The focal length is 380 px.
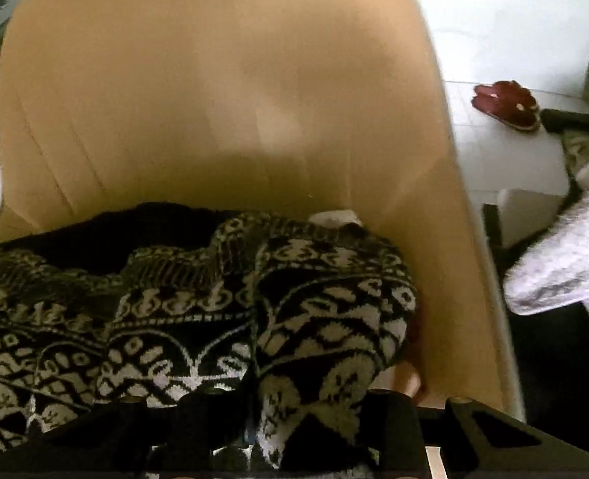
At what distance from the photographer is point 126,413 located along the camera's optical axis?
0.073 m

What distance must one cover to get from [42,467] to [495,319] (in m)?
0.168

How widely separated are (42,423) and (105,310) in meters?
0.076

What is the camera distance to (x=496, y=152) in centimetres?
100.4

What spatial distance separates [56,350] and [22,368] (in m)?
0.030

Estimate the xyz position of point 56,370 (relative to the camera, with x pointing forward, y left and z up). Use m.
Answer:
(0.175, 0.134, -0.068)

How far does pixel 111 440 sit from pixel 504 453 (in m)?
0.077

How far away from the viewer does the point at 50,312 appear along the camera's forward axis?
0.203 m

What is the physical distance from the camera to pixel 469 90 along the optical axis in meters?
1.143

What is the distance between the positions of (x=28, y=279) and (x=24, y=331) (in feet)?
0.152

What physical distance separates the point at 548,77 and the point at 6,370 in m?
1.516

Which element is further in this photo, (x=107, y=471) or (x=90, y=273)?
(x=90, y=273)

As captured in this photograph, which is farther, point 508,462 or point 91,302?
point 91,302

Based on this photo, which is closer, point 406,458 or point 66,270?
point 406,458

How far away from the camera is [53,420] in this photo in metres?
0.158

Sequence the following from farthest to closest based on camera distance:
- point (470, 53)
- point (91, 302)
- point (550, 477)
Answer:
point (470, 53) > point (91, 302) > point (550, 477)

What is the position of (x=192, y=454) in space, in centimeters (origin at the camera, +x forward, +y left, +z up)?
(6.1, 1.9, -3.9)

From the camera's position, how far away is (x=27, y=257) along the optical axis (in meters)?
0.239

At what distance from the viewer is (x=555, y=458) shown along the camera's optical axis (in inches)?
2.00

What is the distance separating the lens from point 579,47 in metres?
0.945

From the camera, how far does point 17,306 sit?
20.8 centimetres

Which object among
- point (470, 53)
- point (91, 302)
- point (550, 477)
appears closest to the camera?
point (550, 477)

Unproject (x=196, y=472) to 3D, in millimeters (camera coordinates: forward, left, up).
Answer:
(56, 17, -39)
